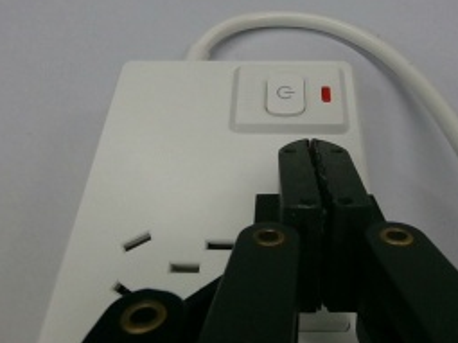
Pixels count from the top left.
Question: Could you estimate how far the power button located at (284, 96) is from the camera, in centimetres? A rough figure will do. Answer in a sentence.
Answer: In this image, the depth of the power button located at (284, 96) is roughly 13 cm.

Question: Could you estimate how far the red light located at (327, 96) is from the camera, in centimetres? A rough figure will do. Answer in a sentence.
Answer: In this image, the depth of the red light located at (327, 96) is roughly 13 cm.

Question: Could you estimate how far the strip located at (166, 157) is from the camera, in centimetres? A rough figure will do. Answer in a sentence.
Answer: In this image, the depth of the strip located at (166, 157) is roughly 12 cm.

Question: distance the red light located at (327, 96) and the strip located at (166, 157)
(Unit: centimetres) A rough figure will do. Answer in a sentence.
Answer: The vector from the red light located at (327, 96) to the strip located at (166, 157) has a length of 6 cm.

